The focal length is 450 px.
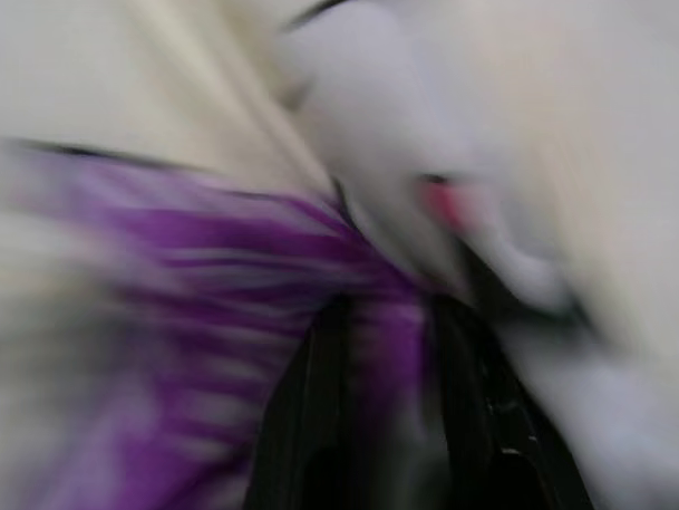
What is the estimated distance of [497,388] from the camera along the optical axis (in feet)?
0.250

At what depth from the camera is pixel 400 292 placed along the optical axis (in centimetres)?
10.1

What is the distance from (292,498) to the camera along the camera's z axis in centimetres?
7.2

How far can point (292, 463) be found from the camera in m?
0.075

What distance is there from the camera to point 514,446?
6.5cm

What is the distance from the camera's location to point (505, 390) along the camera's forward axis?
77 mm

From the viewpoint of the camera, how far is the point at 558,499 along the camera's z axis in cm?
6.8

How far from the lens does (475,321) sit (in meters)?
0.090

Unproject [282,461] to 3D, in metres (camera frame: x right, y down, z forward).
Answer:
(-0.009, 0.033, 0.073)

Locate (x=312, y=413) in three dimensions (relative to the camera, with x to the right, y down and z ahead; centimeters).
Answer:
(-0.4, 2.5, 7.1)

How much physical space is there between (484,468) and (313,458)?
0.091ft

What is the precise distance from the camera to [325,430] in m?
0.068

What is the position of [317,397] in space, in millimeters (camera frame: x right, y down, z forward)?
(-4, 23, 74)
